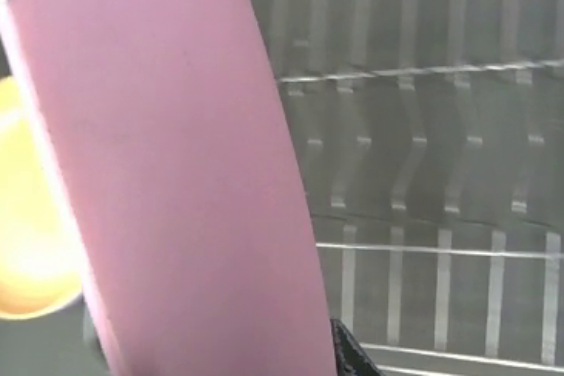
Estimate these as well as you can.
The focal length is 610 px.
Prompt: How far away along the pointing direction is the dish rack @ (493, 42) from the gripper fingertips?
Response: 26.0 cm forward.

Prompt: For alignment with the dish rack @ (493, 42), is a left correction of the hand required? Return a boolean.
Response: False

Prompt: Lateral offset, tool tip to the pink plate @ (127, 20)?
Response: 1.7 cm to the left.

Prompt: Please tell me the depth of the pink plate @ (127, 20) as seen from the camera.
Response: The camera is 7.1 cm from the pink plate @ (127, 20).

